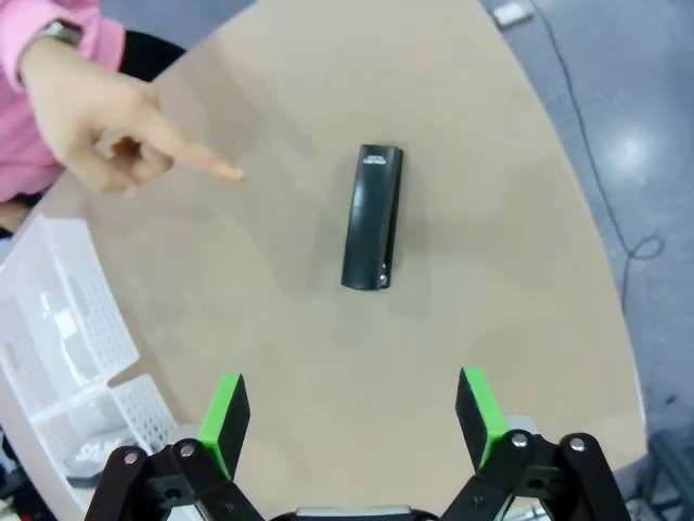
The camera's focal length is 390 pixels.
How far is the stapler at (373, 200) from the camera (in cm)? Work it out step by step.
Actual size ≈ 10.9 cm
Opposite edges: (364, 290), (380, 146)
Size in pixels = √((380 - 364)² + (290 - 146)²) = 145 px
Depth = focal length × actual size / size in pixels = 390 × 10.9 / 145 = 29.3 cm
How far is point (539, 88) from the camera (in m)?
1.075
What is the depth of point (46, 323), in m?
0.485
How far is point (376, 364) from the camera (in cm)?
35.5
